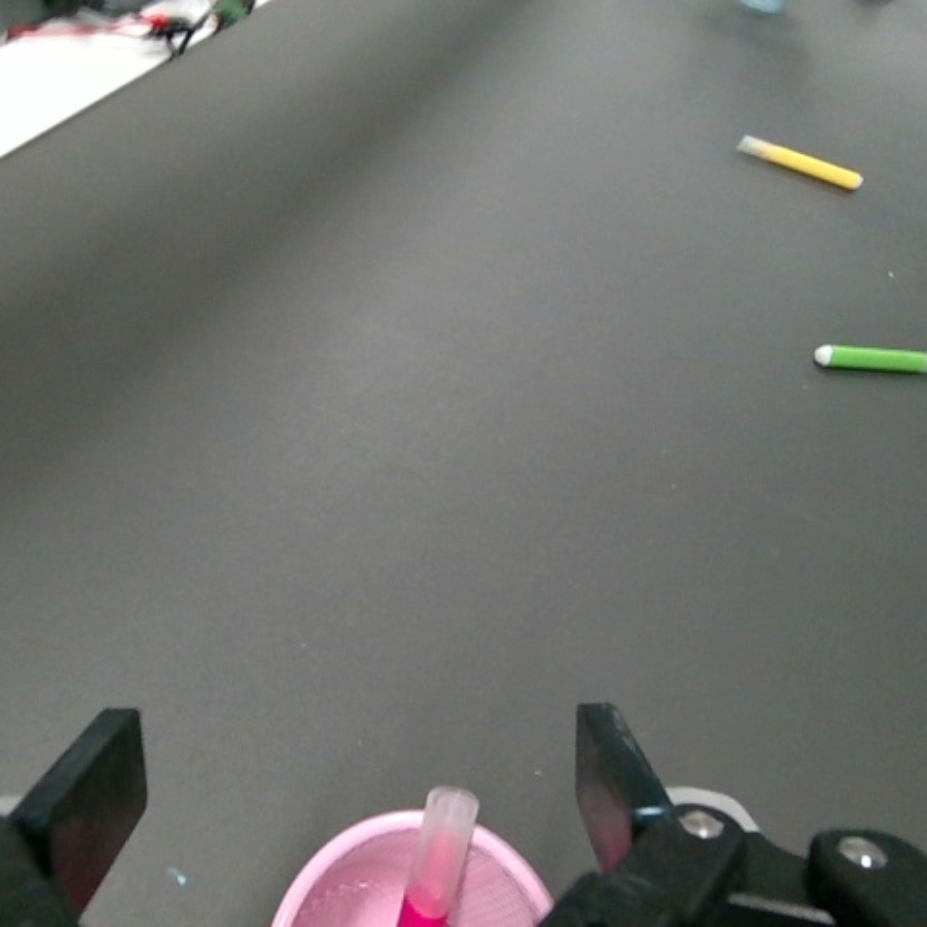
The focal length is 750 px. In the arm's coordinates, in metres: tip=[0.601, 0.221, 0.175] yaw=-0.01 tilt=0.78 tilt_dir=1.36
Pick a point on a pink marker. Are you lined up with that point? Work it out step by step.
Pink marker: at (449, 821)
Spot straight below the gripper: (313, 875)
Gap right in the picture: about 0.039 m
Gap up in the picture: about 0.007 m
Picture right, in the arm's axes = (cos(yaw), sin(yaw)) = (cos(-0.01), sin(-0.01)) = (1.000, -0.010)
Picture up, in the arm's axes = (-sin(yaw), cos(yaw)) = (0.010, 1.000)
Move = gap right * picture right + gap up * picture up = 0.039 * (1.000, -0.010) + 0.007 * (0.010, 1.000) = (0.039, 0.007) m
New position = tip + move = (0.601, 0.221) + (0.039, 0.007) = (0.640, 0.228) m
Distance to move = sqrt(0.039^2 + 0.007^2) = 0.040 m
Lined up (within 0.02 m)? 0.040 >= 0.02, so no
